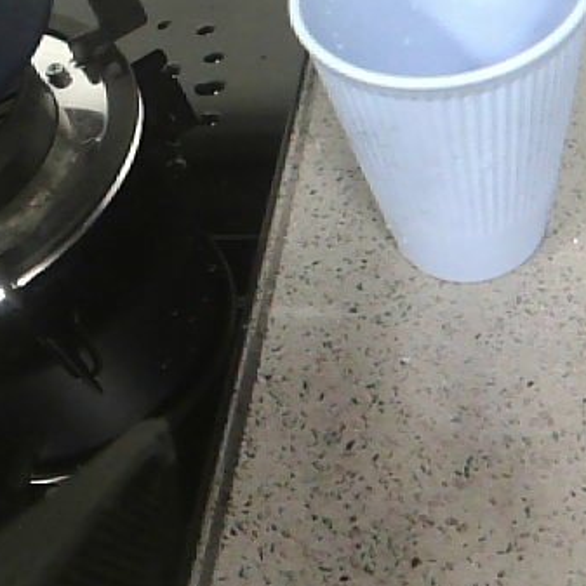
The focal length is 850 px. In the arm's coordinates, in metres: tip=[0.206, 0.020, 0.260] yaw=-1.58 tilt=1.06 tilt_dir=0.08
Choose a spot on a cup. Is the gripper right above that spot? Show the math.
Cup: at (440, 7)
Going straight down, the gripper lands: below the image
Offset right in the image ≈ 0.003 m
Offset up in the image ≈ 0.185 m
Image right, in the arm's axes = (cos(yaw), sin(yaw)) = (cos(-1.58), sin(-1.58)) = (-0.009, -1.000)
Image up, in the arm's axes = (-sin(yaw), cos(yaw)) = (1.000, -0.009)
Move = offset right × image right + offset up × image up = 0.003 × (-0.009, -1.000) + 0.185 × (1.000, -0.009) = (0.185, -0.005) m
Target = tip + move = (0.206, 0.020) + (0.185, -0.005) = (0.391, 0.015) m
Distance to move = √(0.185² + (-0.005)²) = 0.185 m
Lined up (within 0.02 m)? 0.185 ≥ 0.02, so no
